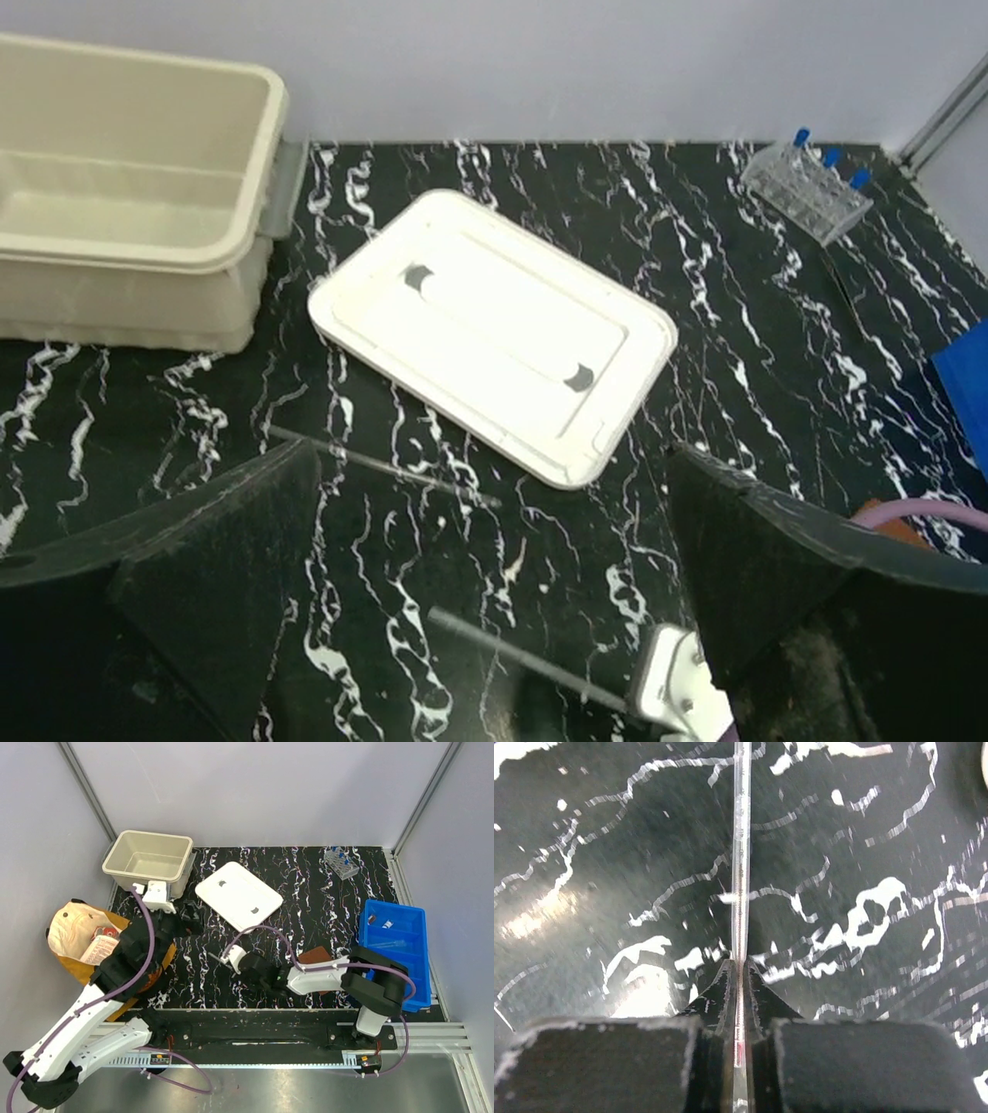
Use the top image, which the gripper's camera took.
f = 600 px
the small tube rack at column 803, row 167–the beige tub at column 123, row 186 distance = 75 cm
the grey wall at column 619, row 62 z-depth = 65 cm
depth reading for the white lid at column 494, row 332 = 55 cm
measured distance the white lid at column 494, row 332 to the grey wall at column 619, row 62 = 35 cm
